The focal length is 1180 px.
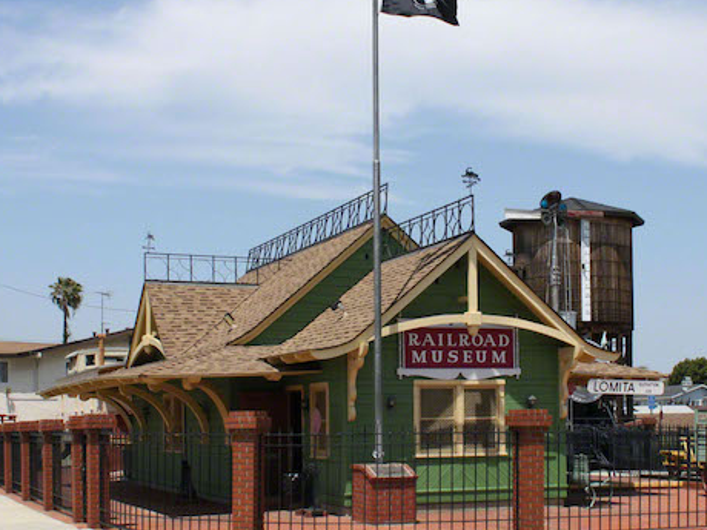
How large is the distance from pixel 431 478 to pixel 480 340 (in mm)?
2586

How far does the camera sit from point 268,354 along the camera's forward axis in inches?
848

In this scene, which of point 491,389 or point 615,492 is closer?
point 491,389

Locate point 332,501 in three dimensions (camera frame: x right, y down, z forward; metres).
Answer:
(-0.36, 4.18, 20.86)

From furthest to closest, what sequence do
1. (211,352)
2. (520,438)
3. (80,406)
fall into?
(80,406) → (211,352) → (520,438)

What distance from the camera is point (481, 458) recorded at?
21048 millimetres

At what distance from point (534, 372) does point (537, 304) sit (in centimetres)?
136

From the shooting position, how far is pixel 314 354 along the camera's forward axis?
19.6 metres

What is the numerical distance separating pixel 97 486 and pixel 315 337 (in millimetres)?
4750

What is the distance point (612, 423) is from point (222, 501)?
2030 cm

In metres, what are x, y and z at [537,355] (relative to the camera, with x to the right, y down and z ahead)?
(3.43, 1.69, 21.86)

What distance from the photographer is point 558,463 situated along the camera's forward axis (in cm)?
2184

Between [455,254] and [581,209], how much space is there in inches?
879

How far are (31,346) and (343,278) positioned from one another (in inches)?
2040

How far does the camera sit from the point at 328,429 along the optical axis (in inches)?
826

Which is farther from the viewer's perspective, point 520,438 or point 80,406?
point 80,406

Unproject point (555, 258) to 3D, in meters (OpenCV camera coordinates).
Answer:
(6.93, -0.21, 40.10)

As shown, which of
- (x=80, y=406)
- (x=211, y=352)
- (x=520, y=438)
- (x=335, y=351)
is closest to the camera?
(x=520, y=438)

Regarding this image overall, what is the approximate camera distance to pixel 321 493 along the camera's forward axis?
70.3 feet

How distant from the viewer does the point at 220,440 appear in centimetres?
2365

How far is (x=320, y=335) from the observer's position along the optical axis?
21526 mm

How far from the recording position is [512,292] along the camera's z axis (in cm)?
2152

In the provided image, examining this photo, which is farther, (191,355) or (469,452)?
(191,355)
